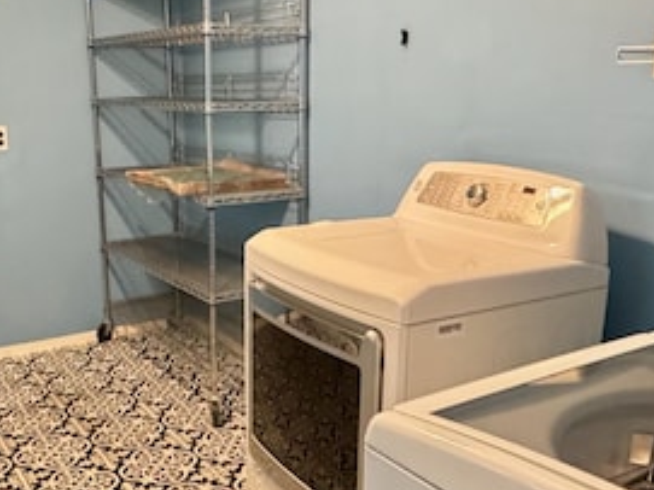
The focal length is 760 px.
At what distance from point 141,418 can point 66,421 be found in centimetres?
29

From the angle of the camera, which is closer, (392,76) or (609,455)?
(609,455)

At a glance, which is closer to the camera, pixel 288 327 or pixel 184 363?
pixel 288 327

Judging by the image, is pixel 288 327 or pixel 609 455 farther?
pixel 288 327

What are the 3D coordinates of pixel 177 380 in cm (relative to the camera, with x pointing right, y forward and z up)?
(-67, 329, -60)

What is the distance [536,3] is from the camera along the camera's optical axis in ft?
6.74

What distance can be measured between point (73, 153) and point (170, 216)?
2.03 feet

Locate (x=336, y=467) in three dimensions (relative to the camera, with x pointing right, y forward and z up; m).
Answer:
(0.02, 1.70, -0.50)

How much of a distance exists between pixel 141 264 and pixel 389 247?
6.26 feet

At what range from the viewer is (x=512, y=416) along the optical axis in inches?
41.5

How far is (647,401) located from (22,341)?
3.11 metres

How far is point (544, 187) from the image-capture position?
1.88m

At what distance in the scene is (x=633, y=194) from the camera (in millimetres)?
1872

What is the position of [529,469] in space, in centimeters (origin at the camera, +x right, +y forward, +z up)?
(22, 87, -25)

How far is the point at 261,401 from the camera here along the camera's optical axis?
1983mm

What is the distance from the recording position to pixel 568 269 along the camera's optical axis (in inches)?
68.8

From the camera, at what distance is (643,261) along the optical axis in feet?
6.11

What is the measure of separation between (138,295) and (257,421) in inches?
82.1

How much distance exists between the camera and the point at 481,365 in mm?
1637

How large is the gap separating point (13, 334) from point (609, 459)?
3.19 m

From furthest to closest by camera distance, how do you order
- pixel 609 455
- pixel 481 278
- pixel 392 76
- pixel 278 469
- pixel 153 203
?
pixel 153 203
pixel 392 76
pixel 278 469
pixel 481 278
pixel 609 455

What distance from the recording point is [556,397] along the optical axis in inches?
44.9

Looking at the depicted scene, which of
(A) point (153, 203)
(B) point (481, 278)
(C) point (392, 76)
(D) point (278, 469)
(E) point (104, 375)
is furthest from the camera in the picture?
(A) point (153, 203)
